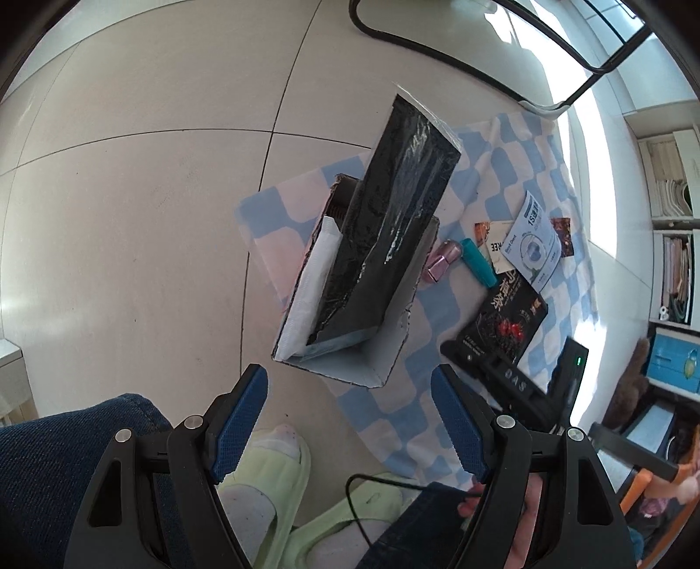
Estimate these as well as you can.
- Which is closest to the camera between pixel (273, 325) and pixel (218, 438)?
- Pixel (218, 438) is in front.
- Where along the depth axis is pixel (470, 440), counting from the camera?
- It's 7.1 centimeters away.
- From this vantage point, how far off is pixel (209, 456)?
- It's roughly 6.0 centimeters from the lens.
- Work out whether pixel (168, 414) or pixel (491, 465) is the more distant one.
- I'd go with pixel (168, 414).
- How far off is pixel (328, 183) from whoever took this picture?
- I'd estimate 27.8 centimeters.
